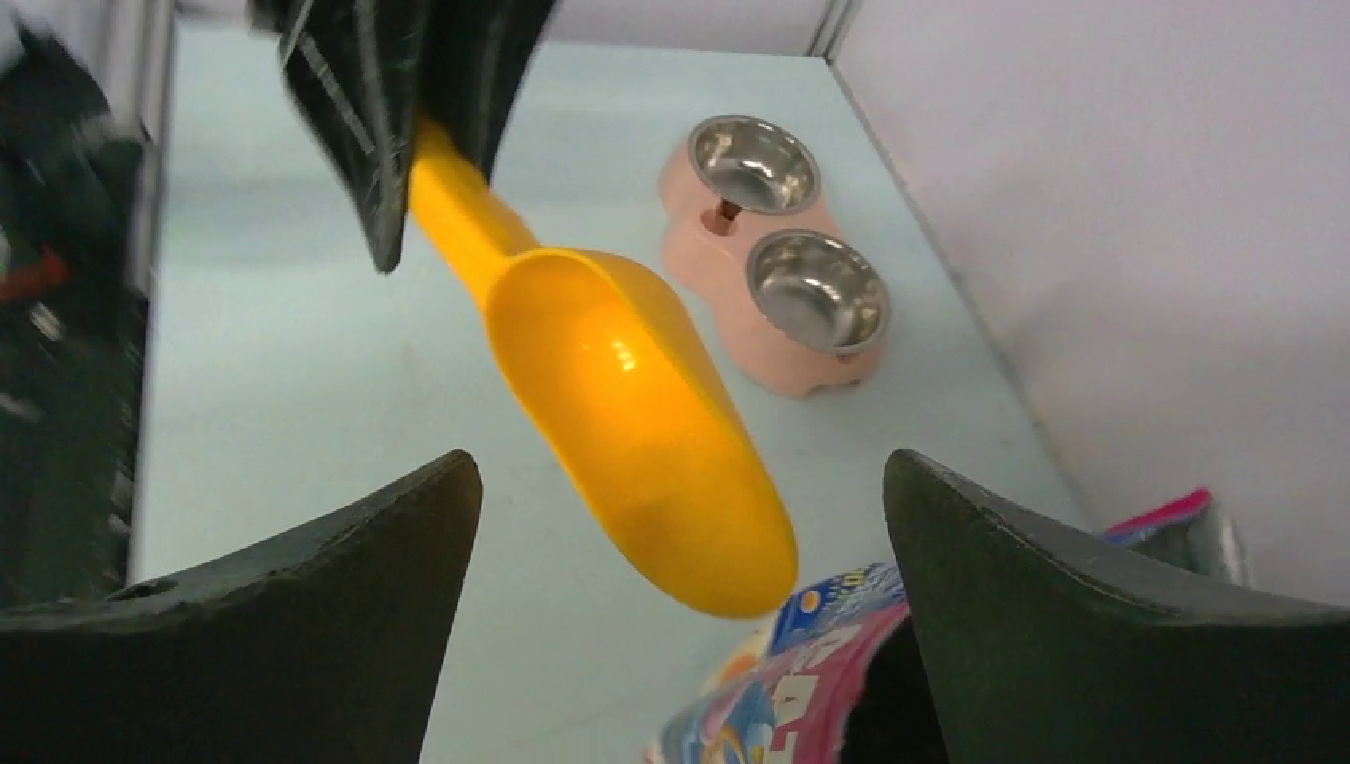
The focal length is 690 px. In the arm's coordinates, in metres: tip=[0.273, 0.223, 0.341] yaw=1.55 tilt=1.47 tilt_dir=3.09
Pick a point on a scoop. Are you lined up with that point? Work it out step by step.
Scoop: at (607, 366)
Spot straight below the gripper: (642, 527)
Gap right in the image ~ -0.013 m
Gap up in the image ~ 0.045 m
Image right, in the arm's axes = (cos(yaw), sin(yaw)) = (cos(1.55), sin(1.55)) = (0.021, 1.000)
Image up, in the arm's axes = (-sin(yaw), cos(yaw)) = (-1.000, 0.021)
Move = gap right * image right + gap up * image up = -0.013 * (0.021, 1.000) + 0.045 * (-1.000, 0.021) = (-0.045, -0.012) m
Target = tip + move = (0.273, 0.223) + (-0.045, -0.012) = (0.228, 0.211) m
Length of the move = sqrt((-0.045)**2 + (-0.012)**2) = 0.047 m
Lined up (within 0.02 m)? 0.047 >= 0.02, so no
